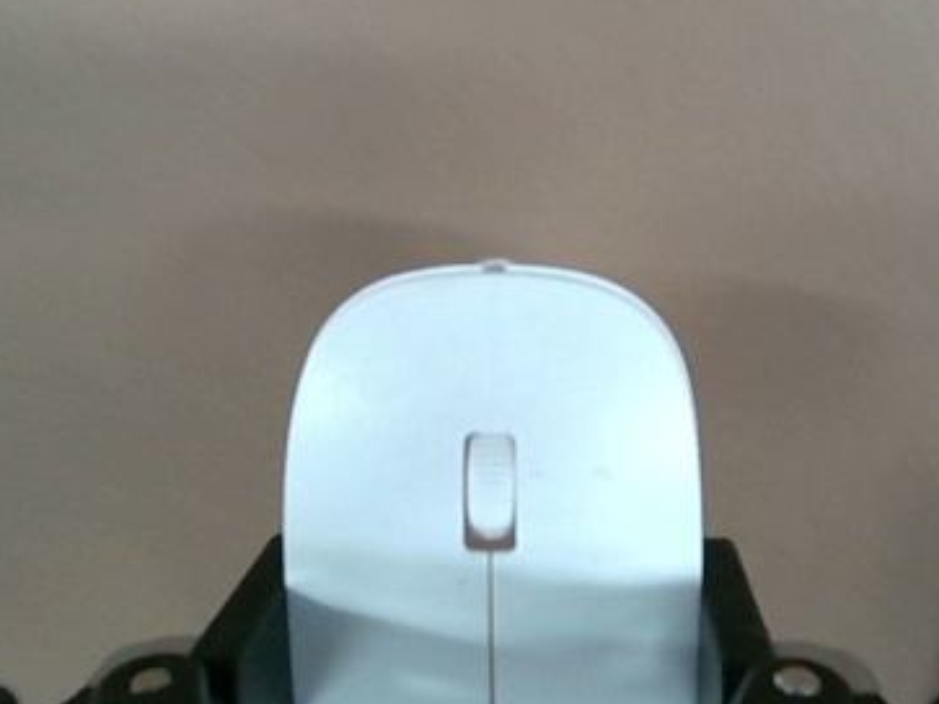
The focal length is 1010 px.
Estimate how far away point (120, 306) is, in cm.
19.8
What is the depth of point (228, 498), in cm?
20.3
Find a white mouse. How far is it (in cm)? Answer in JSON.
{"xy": [495, 446], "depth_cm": 13.2}
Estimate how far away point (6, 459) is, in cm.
20.5
